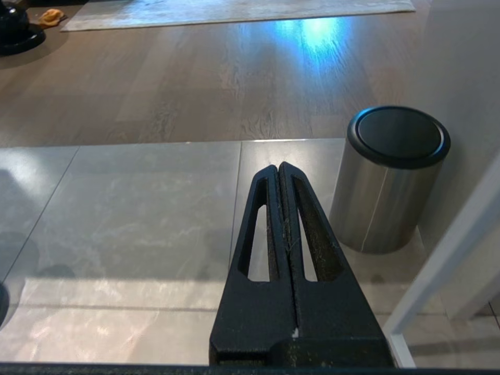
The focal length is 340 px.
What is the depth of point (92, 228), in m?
0.954
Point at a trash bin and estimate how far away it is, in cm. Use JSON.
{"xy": [397, 145], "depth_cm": 67.0}
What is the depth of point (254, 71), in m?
1.450
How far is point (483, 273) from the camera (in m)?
0.618
